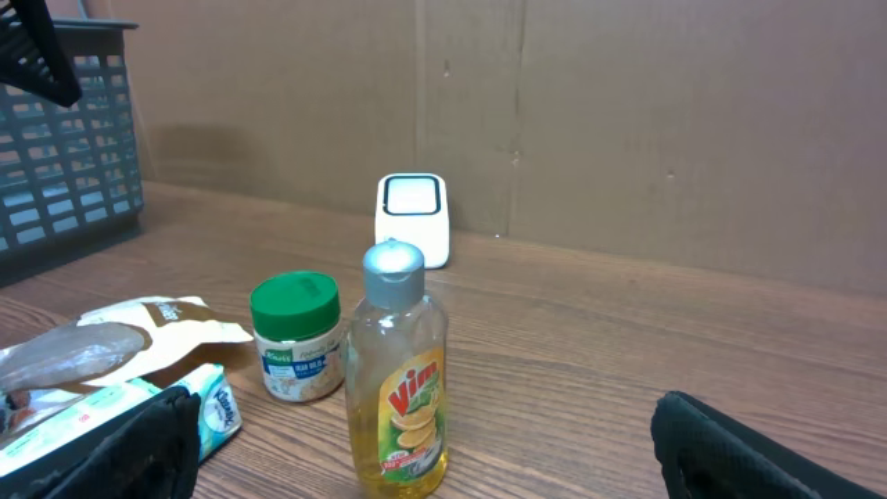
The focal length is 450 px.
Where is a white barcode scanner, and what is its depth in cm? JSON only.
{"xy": [410, 200], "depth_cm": 57.3}
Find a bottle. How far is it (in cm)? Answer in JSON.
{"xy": [395, 354], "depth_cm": 22.9}
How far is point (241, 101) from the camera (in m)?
0.770
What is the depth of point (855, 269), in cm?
49.6
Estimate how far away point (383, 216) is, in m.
0.551
